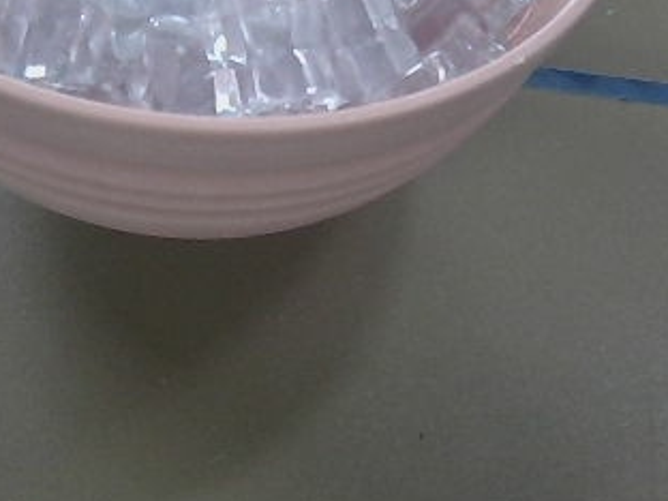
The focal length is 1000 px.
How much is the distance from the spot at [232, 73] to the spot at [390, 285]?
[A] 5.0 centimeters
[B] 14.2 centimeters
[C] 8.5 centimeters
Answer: C
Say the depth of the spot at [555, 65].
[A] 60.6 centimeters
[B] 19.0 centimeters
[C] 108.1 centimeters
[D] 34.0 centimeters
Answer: D
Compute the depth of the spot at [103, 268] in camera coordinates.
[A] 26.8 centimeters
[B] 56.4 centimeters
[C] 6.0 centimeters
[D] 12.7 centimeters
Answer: A
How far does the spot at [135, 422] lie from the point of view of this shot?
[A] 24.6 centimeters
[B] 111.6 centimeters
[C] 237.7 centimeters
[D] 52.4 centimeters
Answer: A
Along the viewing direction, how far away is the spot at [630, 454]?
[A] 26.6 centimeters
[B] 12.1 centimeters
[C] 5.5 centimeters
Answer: A
